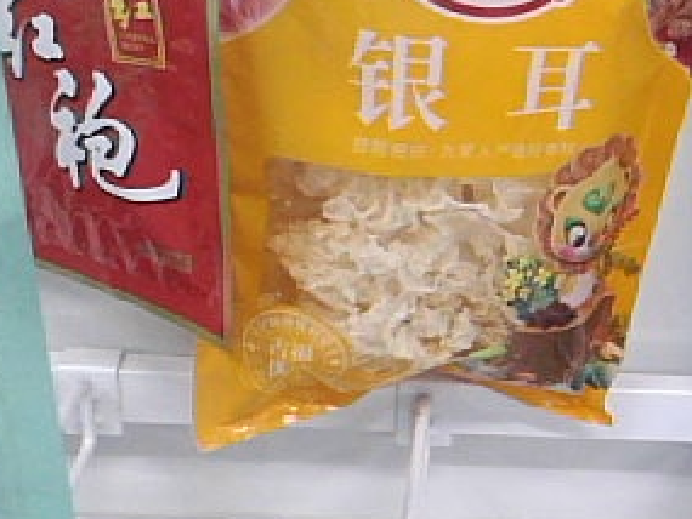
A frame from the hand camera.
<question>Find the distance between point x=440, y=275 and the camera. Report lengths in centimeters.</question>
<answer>about 44.9 cm</answer>
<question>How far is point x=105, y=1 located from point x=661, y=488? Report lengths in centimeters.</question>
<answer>about 34.6 cm</answer>
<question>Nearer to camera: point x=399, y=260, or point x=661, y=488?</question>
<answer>point x=399, y=260</answer>
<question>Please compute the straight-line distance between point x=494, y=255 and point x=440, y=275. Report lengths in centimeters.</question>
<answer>about 2.1 cm</answer>
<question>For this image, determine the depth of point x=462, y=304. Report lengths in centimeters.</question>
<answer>about 45.6 cm</answer>
